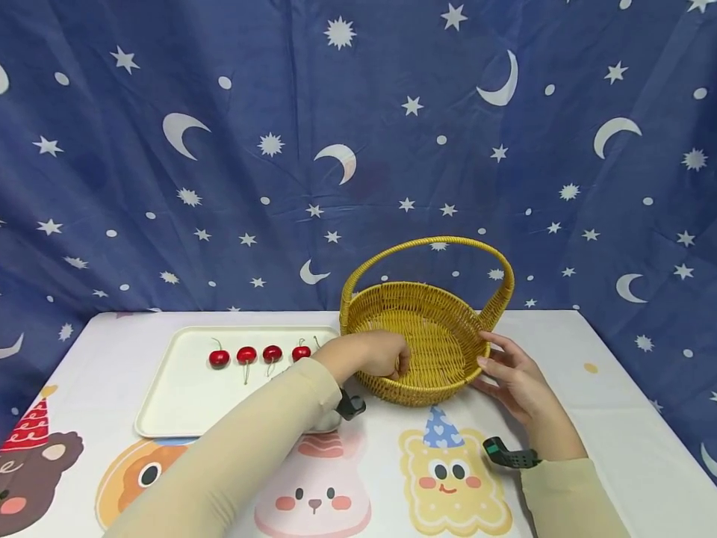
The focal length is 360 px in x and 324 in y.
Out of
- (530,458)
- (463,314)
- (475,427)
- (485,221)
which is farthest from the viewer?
(463,314)

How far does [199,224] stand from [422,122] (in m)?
0.376

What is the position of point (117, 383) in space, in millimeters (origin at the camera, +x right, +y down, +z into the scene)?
(-376, 200, 554)

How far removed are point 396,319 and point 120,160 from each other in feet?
1.775

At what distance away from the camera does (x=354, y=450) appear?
1.700 feet

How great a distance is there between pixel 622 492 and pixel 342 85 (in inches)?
27.45

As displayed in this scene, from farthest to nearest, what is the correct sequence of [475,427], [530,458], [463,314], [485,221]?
[463,314] → [485,221] → [475,427] → [530,458]

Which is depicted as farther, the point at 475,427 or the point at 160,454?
the point at 475,427

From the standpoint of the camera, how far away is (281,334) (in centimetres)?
64.6

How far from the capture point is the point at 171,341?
616 millimetres

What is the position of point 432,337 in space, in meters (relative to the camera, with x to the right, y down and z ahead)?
(0.143, 0.148, 0.691)

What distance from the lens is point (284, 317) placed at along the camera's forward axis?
2.257 ft

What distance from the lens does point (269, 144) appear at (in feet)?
1.552

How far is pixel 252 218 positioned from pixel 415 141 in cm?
27.7

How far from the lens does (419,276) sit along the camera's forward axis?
27.35 inches

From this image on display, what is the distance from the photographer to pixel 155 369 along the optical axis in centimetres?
57.8

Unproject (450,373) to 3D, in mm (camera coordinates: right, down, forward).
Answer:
(162, 205, 629)

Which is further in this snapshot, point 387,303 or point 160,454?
point 387,303

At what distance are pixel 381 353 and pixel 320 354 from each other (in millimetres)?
88

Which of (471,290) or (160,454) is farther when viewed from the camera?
(471,290)

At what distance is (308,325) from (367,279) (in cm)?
15.0

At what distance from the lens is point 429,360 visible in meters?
0.651

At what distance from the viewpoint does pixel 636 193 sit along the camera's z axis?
0.580 meters
